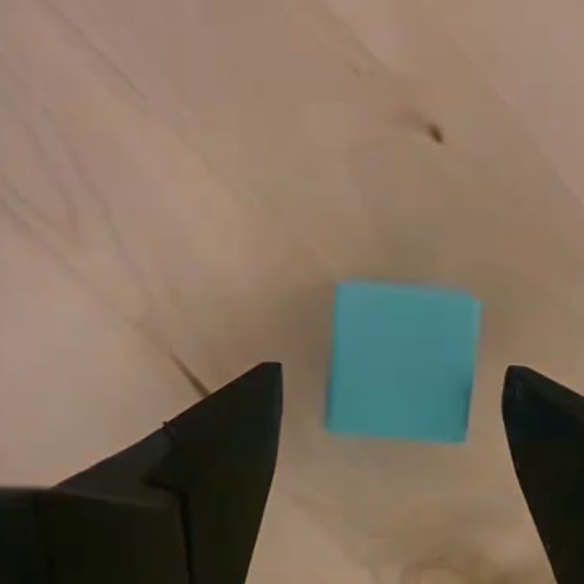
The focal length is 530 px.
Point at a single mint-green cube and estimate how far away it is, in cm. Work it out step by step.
Location: (401, 360)
Edge pixels: (397, 438), (409, 286)
Apparent size = sqrt((409 - 397)^2 + (438 - 286)^2) = 152 px
Physical size: about 3.2 cm
Depth = focal length * physical size / apparent size = 530 * 3.2 / 152 = 11.2 cm
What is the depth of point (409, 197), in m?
0.144
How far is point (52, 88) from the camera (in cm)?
14.2
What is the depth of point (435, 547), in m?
0.147
